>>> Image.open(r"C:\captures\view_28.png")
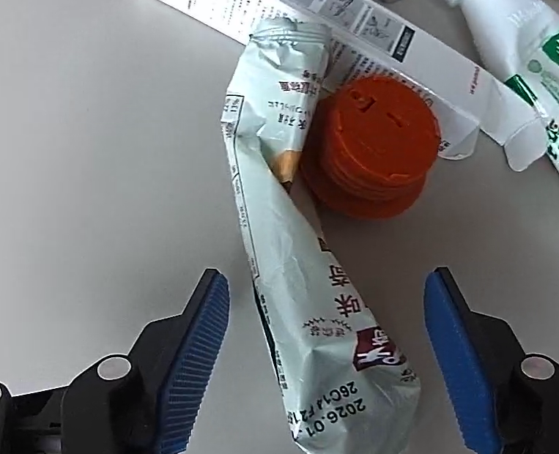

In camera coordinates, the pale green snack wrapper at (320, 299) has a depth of eleven centimetres.
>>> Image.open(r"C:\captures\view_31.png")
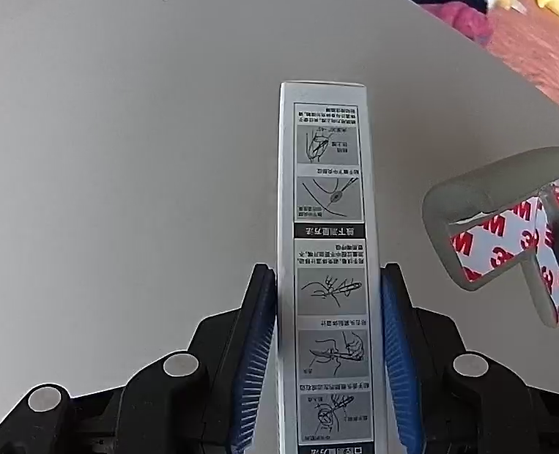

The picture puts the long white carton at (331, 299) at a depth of eleven centimetres.
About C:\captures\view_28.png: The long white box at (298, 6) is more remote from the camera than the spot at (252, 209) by two centimetres.
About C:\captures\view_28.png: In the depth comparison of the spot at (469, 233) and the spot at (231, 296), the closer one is the spot at (231, 296).
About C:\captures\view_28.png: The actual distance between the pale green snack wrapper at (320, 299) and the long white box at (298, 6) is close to nine centimetres.
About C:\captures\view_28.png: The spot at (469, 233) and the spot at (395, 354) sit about seven centimetres from each other.
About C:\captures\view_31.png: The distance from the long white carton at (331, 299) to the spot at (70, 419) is seven centimetres.
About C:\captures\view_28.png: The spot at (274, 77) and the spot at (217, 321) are seven centimetres apart.
